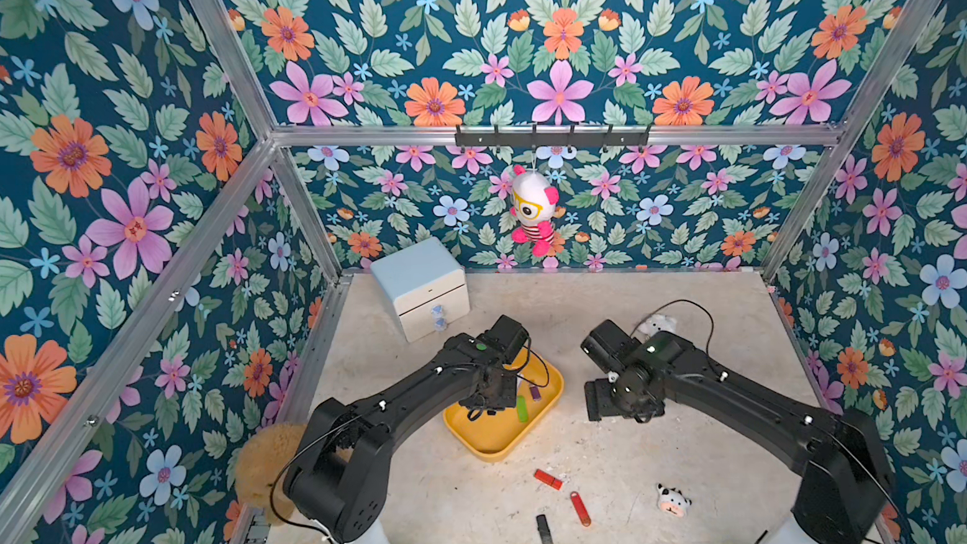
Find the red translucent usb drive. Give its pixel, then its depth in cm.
(581, 510), 84.4 cm
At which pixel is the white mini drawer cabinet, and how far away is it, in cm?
(418, 277), 100.2 cm
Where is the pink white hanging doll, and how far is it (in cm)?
(536, 208), 99.0 cm
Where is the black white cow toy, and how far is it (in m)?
(672, 500), 0.829 m
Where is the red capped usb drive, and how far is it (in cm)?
(557, 484), 87.2 cm
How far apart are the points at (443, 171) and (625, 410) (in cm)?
66.7
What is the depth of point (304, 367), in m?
1.093
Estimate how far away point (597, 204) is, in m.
1.110
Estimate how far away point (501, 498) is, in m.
0.863
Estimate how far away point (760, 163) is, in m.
1.019
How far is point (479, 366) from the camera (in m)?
0.623
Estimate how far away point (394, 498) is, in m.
0.857
